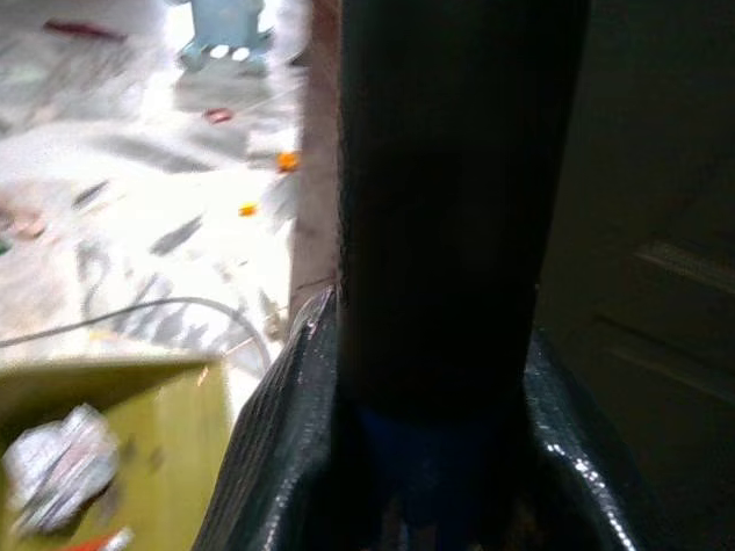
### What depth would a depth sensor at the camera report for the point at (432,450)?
59 millimeters.

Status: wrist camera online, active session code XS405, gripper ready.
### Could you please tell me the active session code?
It is XS405.

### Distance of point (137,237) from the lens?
1084 millimeters.

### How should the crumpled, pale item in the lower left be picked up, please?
Close the gripper gently around its middle and lift it straight up so that it doesn't tear or catch on the sides.

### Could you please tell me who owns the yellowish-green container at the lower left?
The photo can't show that.

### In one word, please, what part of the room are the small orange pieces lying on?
Floor

